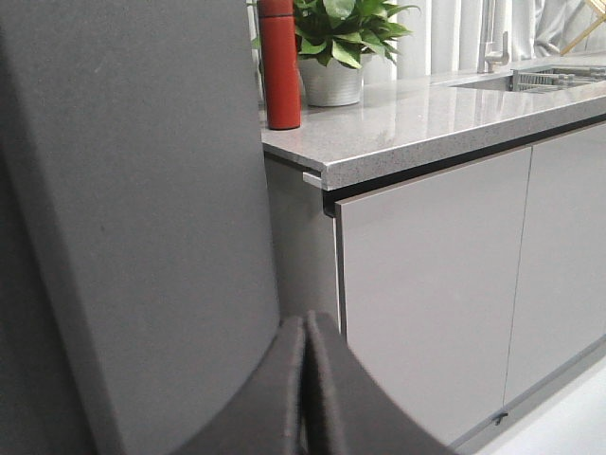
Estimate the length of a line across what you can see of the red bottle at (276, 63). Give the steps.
Real span ≈ 7.1 cm
Endpoints: (262, 65), (296, 62)
Span in the image = sqrt((296 - 262)^2 + (65 - 62)^2) = 34 px
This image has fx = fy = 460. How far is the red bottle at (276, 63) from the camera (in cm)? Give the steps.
Distance from the camera = focal length * real span / span in the image = 460 * 7.1 / 34 = 96.1 cm
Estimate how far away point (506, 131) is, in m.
0.906
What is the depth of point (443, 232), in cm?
94.0
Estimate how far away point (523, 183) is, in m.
1.051
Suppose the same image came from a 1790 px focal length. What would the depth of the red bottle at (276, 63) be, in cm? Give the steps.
Distance from the camera = focal length * real span / span in the image = 1790 * 7.1 / 34 = 373.8 cm
